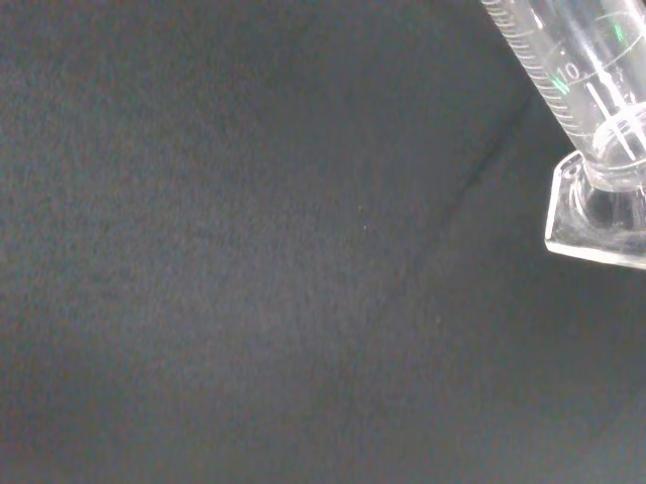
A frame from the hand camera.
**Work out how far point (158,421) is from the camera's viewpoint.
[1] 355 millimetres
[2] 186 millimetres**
1

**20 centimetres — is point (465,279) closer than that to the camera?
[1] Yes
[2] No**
2

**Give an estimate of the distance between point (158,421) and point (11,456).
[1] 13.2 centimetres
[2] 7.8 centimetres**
2

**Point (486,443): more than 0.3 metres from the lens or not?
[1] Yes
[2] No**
1

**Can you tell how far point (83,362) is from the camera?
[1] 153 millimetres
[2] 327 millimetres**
2

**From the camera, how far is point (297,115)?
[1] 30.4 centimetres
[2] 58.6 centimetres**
1

